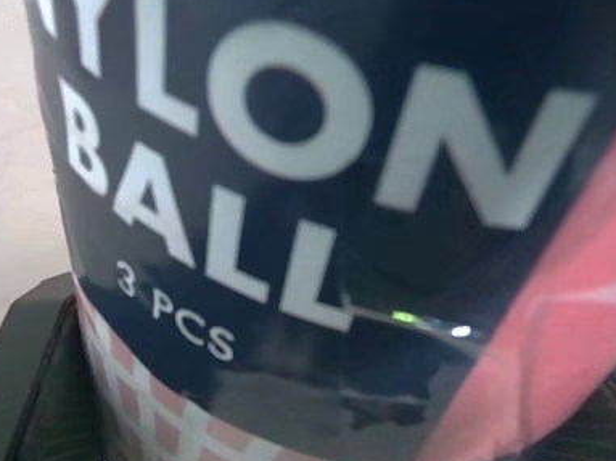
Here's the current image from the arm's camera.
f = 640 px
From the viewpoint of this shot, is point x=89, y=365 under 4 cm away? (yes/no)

no

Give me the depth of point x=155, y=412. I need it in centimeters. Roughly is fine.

6 cm

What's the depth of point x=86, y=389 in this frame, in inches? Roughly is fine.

3 in

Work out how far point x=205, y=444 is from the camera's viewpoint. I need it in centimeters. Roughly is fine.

6 cm

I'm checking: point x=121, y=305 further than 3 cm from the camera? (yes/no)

yes

